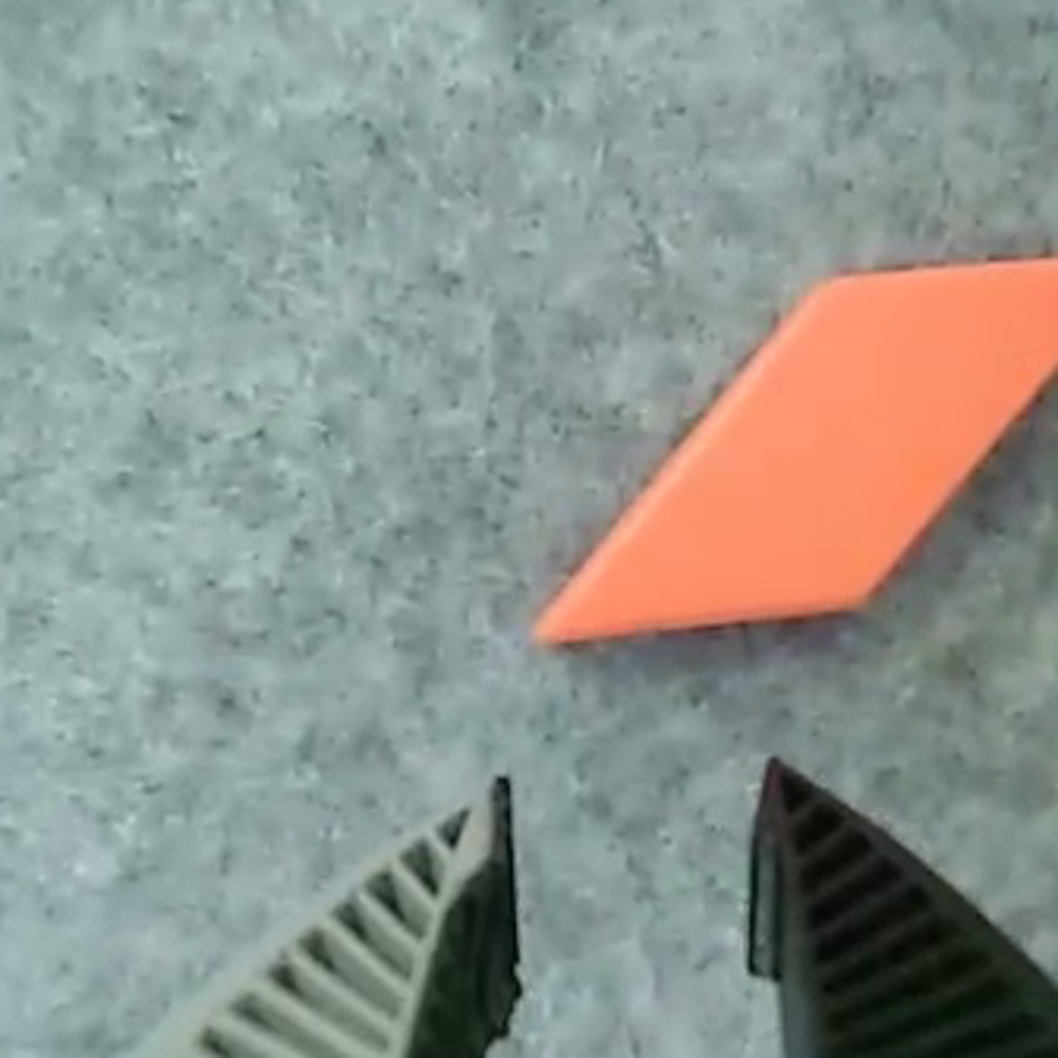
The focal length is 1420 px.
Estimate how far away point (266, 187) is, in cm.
15.1
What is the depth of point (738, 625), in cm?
15.8
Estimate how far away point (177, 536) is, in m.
0.153
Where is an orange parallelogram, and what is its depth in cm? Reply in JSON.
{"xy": [842, 439], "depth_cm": 14.9}
